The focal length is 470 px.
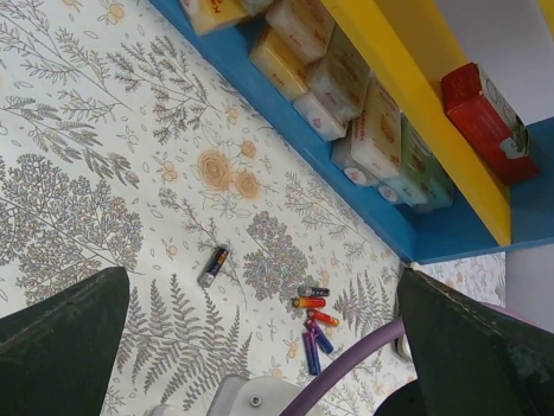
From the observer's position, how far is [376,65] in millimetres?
418

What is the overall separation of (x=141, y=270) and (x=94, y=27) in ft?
0.65

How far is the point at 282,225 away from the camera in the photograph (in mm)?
484

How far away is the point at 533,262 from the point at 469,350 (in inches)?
41.41

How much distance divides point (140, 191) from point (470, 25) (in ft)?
1.89

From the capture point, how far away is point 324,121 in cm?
52.9

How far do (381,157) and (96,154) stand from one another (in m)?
0.32

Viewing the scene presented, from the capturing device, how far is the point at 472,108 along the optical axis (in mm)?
486

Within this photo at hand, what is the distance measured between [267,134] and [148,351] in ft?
0.85

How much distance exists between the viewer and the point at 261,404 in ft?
0.70

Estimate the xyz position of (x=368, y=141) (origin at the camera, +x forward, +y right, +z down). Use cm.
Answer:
(52.7, 10.2, -7.4)

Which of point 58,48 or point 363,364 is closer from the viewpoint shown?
point 58,48

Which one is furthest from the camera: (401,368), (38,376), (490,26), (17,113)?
(490,26)

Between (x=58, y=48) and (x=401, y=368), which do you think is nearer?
(x=58, y=48)

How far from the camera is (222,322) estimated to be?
395mm

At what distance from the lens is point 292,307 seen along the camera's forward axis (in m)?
0.47

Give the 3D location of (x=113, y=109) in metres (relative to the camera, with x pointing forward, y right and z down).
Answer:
(0.366, -0.129, -0.077)

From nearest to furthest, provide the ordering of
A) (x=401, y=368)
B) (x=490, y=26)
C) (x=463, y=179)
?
1. (x=463, y=179)
2. (x=401, y=368)
3. (x=490, y=26)

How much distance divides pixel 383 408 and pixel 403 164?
42.4 cm

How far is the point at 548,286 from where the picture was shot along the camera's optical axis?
0.96 metres

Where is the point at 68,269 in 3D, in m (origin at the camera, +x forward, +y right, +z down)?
(0.309, -0.141, 0.042)

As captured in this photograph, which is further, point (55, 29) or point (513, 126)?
point (513, 126)

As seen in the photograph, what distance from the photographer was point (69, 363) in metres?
0.11
